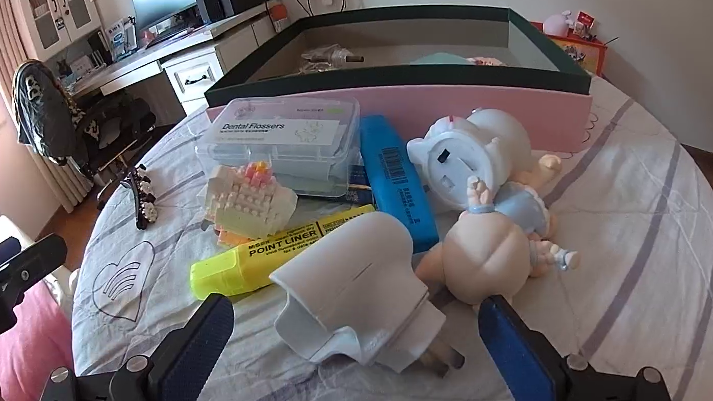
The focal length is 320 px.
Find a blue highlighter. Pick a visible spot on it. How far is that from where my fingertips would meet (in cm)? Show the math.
Where the fingertips would meet: at (356, 298), depth ≈ 12.9 cm
Blue highlighter: at (398, 181), depth ≈ 15.2 cm
Forward = object depth - fingertip depth = 15.2 - 12.9 = 2.3 cm
Right of the fingertips ≈ 2.1 cm
Down from the fingertips ≈ -5.1 cm
Total distance = √(forward² + right² + down²) = √(2.3² + 2.1² + (-5.1)²) = 6.0 cm
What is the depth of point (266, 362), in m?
0.119
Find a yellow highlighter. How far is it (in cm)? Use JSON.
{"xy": [278, 253], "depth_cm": 14.5}
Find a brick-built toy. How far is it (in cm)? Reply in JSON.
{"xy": [248, 199], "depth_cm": 13.6}
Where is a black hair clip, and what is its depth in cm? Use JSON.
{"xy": [143, 197], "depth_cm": 20.8}
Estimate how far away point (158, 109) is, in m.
1.920
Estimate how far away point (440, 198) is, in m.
0.158
